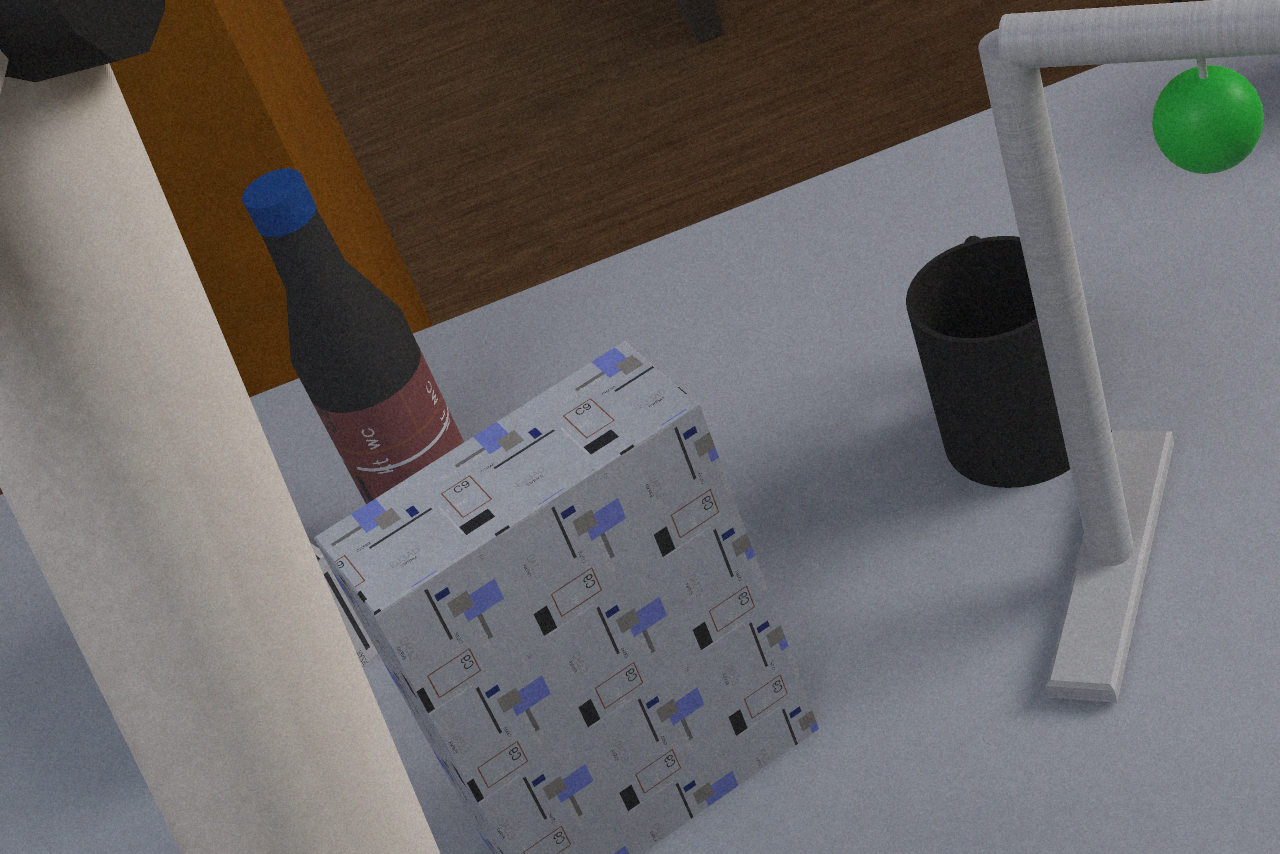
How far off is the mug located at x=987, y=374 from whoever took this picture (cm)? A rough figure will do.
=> Approximately 97 cm.
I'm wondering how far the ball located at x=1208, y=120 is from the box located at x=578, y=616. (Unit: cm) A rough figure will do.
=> approx 31 cm
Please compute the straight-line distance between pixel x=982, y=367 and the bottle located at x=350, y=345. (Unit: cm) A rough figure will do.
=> That's roughly 30 cm.
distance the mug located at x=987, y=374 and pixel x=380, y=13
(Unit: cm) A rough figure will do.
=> The distance is about 265 cm.
